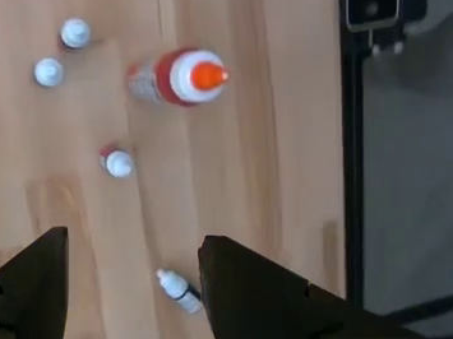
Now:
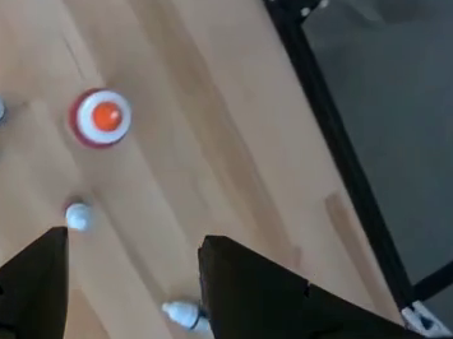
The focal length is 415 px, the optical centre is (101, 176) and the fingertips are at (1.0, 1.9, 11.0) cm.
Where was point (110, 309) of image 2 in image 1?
[109, 258]
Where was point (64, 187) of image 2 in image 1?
[110, 132]
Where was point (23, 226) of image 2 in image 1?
[61, 154]
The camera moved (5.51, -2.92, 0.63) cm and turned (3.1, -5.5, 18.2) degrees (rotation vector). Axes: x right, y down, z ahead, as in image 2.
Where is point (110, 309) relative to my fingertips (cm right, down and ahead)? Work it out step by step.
In image 1: (109, 258)
Lens distortion: small
Corrected for the turn = (109, 258) rotated by (-3.1, 5.5, -18.2) degrees = (178, 269)
Parallax in x = 178 - 110 = 68 px
Pixels from centre = 178 - 101 = 77 px
Depth = (focal length * move right - pixels from centre * move ahead) / parallax = (415 * 5.51 - 77 * 0.63) / 68 = (2286.65 - 48.51) / 68 = 2238.14 / 68 = 32.9 cm
Right of the camera = (x - centre x) * depth / focal length = (110 - 101) * 32.9 / 415 = 0.7 cm
Down from the camera = (y - centre y) * depth / focal length = (309 - 176) * 32.9 / 415 = 10.5 cm
Offset = (right, down, depth) - fingertips = (0.7, 10.5, 32.9) - (1.0, 1.9, 11.0) = (-0.3, 8.6, 21.9) cm
Between the fingers? no
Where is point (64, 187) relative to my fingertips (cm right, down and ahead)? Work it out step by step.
In image 1: (110, 132)
Lens distortion: small
Corrected for the turn = (110, 132) rotated by (-3.1, 5.5, -18.2) degrees = (139, 147)
Parallax in x = 139 - 64 = 75 px
Pixels from centre = 139 - 101 = 38 px
Depth = (focal length * move right - pixels from centre * move ahead) / parallax = (415 * 5.51 - 38 * 0.63) / 75 = (2286.65 - 23.94) / 75 = 2262.71 / 75 = 30.2 cm
Right of the camera = (x - centre x) * depth / focal length = (64 - 101) * 30.2 / 415 = -2.7 cm
Down from the camera = (y - centre y) * depth / focal length = (187 - 176) * 30.2 / 415 = 0.8 cm
Offset = (right, down, depth) - fingertips = (-2.7, 0.8, 30.2) - (1.0, 1.9, 11.0) = (-3.7, -1.1, 19.2) cm
Between the fingers? no
